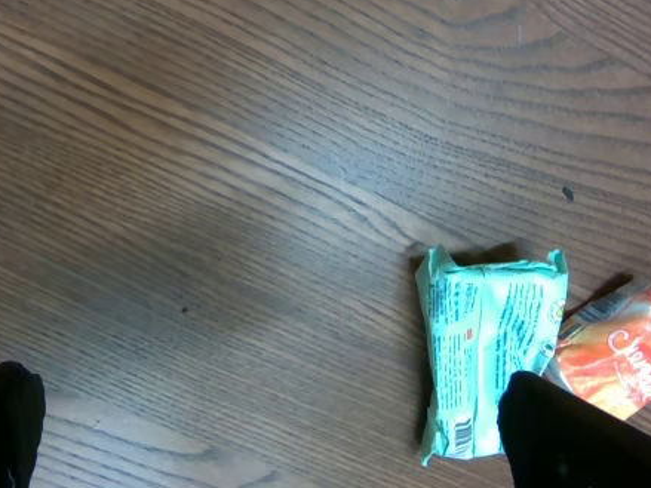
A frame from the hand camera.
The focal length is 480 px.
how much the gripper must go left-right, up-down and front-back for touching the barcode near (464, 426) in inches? 4.1 in right / 5.3 in down / 4.3 in forward.
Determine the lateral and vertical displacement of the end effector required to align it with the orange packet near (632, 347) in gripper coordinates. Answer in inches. 7.5 in right / 3.8 in down.
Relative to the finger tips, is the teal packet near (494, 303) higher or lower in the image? Higher.
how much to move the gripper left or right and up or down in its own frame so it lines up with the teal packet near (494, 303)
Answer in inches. 4.5 in right / 2.7 in down.
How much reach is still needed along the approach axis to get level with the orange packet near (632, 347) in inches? 4.9 in.
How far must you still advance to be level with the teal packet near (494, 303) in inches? 5.0 in.
